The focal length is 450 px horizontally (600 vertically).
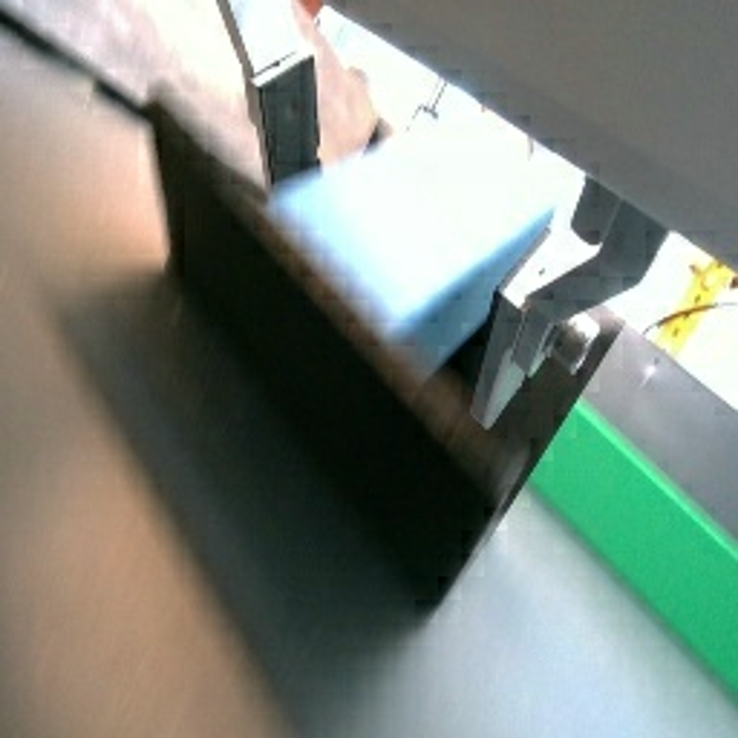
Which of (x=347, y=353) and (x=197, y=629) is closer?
(x=197, y=629)

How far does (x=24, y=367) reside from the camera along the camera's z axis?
7.8 cm

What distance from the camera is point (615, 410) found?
1.748 ft

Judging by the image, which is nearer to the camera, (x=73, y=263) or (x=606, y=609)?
(x=73, y=263)

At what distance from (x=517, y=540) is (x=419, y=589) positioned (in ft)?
0.326

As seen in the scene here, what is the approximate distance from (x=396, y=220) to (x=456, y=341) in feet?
0.112

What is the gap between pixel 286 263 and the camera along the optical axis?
0.324 feet

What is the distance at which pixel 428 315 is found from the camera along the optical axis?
0.112 metres

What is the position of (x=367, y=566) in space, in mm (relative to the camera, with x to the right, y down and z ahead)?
(2, 35, 105)

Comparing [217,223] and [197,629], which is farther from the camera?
[217,223]

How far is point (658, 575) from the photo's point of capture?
10.18 inches

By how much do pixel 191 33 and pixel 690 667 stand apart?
1.451 feet

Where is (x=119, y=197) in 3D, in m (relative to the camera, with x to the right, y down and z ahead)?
(-0.091, -0.049, 0.169)

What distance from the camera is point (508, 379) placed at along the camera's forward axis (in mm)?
121

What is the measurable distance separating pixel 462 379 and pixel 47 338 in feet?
0.451

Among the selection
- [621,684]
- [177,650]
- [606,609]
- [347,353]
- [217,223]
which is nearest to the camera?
[177,650]

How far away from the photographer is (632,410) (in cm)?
52.7

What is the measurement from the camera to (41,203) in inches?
4.95

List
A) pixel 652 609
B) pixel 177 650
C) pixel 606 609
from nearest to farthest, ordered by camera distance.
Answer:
pixel 177 650 < pixel 606 609 < pixel 652 609

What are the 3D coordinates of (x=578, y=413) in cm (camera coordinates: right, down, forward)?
(13.3, 2.1, 27.5)

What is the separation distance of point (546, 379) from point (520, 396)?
0.010 m

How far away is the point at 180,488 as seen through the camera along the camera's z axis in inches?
3.26

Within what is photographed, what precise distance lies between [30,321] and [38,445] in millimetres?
29
